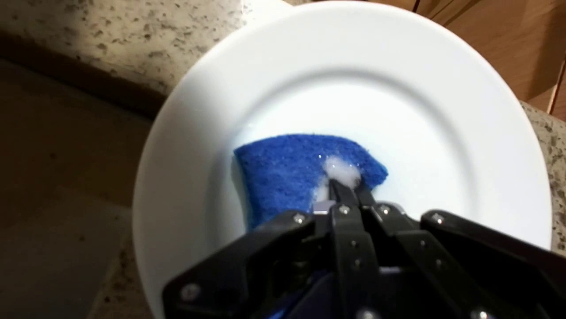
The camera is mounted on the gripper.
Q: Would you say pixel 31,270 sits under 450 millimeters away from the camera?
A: yep
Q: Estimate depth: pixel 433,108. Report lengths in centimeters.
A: 17.8 centimeters
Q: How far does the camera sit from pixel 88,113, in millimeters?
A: 312 millimeters
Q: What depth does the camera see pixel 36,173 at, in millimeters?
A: 302 millimeters
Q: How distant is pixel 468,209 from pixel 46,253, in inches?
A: 13.7 inches
